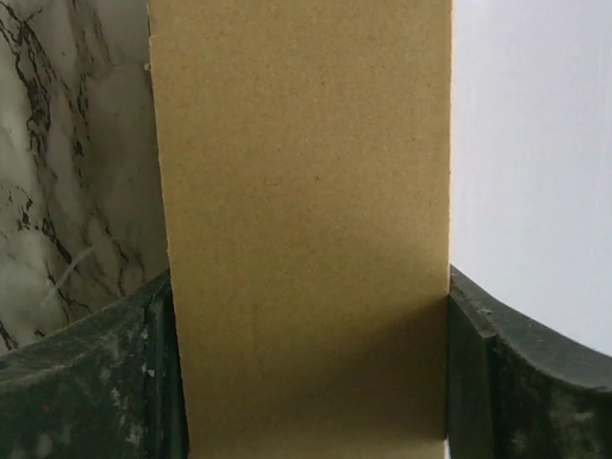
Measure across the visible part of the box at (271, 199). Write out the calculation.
Actual span ≈ 5.7 cm
Opposite edges: (164, 199), (449, 199)
Span in the image = 449 − 164 = 285 px
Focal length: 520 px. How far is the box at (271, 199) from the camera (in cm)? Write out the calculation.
Depth = focal length × actual span ÷ span in the image = 520 × 5.7 ÷ 285 = 10.4 cm
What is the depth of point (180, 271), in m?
0.10
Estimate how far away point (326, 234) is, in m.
0.10
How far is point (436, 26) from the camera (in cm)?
9.9
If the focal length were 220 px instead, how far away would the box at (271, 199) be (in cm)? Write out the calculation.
Depth = focal length × actual span ÷ span in the image = 220 × 5.7 ÷ 285 = 4.4 cm
